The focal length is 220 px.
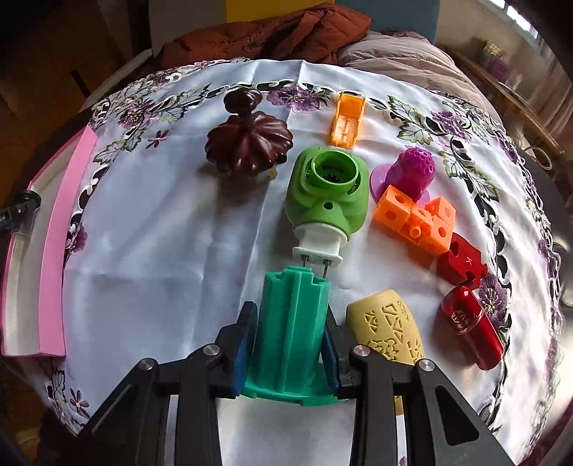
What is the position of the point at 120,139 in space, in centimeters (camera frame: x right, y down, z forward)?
(-21.3, -14.5, 19.8)

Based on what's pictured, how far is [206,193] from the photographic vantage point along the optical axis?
0.154m

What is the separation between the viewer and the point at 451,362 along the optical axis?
106mm

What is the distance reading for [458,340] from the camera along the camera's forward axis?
11.1 cm

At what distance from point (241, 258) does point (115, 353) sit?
0.118 meters

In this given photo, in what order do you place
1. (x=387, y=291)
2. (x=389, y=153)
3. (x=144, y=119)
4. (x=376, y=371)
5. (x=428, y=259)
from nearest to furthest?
1. (x=376, y=371)
2. (x=387, y=291)
3. (x=428, y=259)
4. (x=389, y=153)
5. (x=144, y=119)

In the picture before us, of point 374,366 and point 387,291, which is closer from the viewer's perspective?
point 374,366

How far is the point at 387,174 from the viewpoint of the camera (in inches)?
5.84

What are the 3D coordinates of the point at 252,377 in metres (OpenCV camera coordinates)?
(-0.014, 0.056, 0.085)

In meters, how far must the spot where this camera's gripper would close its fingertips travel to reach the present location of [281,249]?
0.039

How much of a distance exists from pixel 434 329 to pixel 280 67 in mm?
347

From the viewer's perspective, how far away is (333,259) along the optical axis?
0.115 meters

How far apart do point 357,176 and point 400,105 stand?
0.618ft

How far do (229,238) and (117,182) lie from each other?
0.464 feet

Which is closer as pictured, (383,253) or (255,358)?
(255,358)

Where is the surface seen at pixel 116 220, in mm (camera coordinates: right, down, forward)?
(-145, -26, 147)

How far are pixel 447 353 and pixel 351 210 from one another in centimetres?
12.1

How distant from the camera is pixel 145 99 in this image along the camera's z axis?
0.230 meters

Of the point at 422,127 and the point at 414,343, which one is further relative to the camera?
the point at 422,127

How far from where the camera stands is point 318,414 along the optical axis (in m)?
0.101

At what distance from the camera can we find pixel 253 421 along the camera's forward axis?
3.89 inches

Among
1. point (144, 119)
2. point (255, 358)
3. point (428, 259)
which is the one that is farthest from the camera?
point (144, 119)

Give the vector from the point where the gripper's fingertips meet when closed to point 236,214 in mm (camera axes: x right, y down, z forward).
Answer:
(-35, -62, 18)

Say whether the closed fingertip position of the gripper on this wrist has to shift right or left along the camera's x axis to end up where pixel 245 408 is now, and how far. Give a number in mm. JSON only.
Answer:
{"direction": "left", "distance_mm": 24}

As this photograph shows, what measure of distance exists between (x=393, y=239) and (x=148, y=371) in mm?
160

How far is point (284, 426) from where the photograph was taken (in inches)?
3.86

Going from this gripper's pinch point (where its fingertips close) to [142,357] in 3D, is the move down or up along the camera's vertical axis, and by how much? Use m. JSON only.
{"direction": "down", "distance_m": 0.033}
